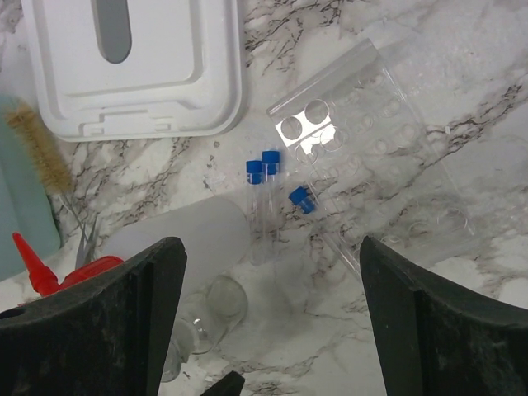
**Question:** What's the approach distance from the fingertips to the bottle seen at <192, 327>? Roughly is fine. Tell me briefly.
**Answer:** Roughly 12 mm.

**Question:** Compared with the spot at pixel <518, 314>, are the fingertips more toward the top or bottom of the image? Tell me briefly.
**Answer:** The fingertips are closer to the top edge than the spot at pixel <518, 314>.

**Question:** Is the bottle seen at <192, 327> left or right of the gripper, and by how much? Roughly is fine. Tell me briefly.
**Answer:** 59 mm to the left, approximately.

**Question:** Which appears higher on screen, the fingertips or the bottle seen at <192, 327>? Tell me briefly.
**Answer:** The fingertips are higher in the camera image.

